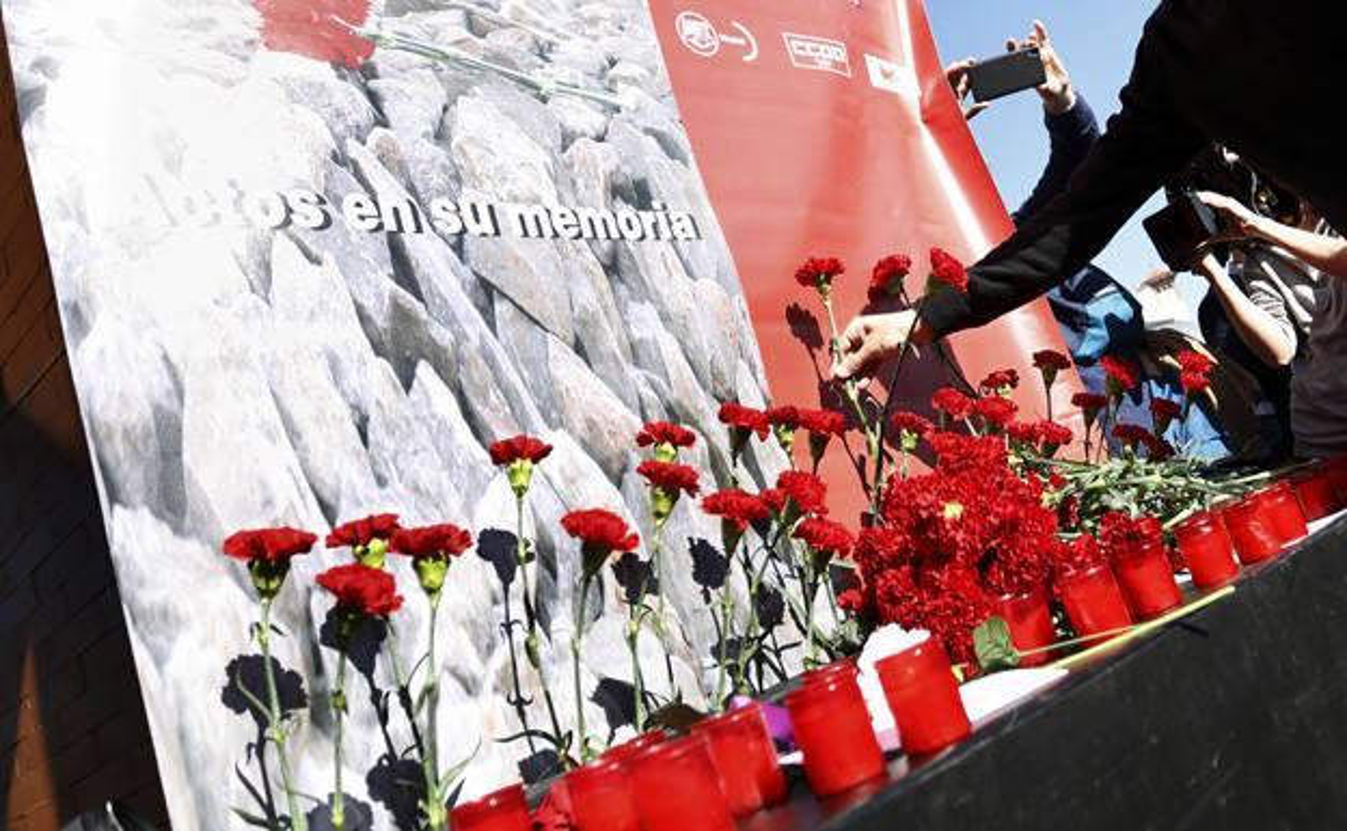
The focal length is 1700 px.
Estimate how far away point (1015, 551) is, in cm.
151.6
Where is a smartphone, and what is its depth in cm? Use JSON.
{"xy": [1007, 74], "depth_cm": 300.9}
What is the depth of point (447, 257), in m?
1.711
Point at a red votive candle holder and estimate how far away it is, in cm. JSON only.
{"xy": [834, 734], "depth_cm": 121.3}
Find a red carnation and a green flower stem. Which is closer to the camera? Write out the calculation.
Red carnation: at (268, 545), depth ≈ 131.3 cm
Green flower stem: at (532, 614), depth ≈ 160.0 cm
Comparison: 131.3 < 160.0
Closer: red carnation
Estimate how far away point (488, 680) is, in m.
1.552
